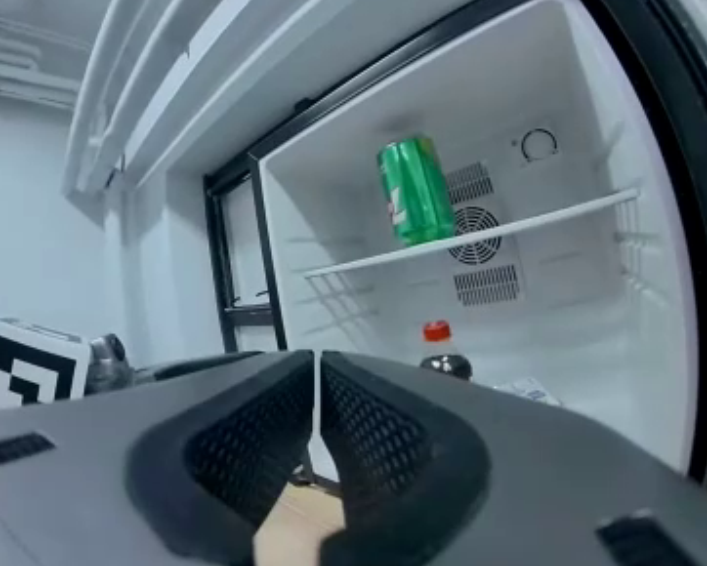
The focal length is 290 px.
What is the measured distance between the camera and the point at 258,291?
1.535 metres

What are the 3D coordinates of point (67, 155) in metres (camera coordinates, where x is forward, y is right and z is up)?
(1.215, -1.772, 0.690)

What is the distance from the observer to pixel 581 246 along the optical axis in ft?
1.079

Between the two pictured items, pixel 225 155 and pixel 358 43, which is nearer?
pixel 358 43

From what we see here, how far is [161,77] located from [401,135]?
4.053 ft

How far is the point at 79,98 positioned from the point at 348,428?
172.4 centimetres

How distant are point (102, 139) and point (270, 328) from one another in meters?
1.467

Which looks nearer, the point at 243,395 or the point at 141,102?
the point at 243,395

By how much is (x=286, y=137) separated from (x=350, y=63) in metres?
0.872

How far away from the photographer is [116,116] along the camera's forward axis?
1.048 m

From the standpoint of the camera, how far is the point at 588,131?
242 millimetres

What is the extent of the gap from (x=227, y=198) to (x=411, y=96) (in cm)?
162.4

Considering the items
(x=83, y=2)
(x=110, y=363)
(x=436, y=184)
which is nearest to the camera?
(x=110, y=363)

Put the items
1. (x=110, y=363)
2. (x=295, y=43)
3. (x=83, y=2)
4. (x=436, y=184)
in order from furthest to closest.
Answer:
(x=83, y=2) → (x=295, y=43) → (x=436, y=184) → (x=110, y=363)

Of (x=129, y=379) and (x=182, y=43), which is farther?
(x=182, y=43)

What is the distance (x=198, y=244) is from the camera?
158.8 centimetres

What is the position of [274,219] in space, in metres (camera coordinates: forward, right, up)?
(0.357, -0.100, 0.078)

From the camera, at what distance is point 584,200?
31.5 centimetres

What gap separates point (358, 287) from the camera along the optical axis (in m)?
0.468

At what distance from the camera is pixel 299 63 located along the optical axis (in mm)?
838

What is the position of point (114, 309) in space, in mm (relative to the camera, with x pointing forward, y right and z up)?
(1727, -1651, -268)

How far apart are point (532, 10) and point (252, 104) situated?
1168 millimetres

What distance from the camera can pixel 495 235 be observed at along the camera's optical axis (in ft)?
0.794
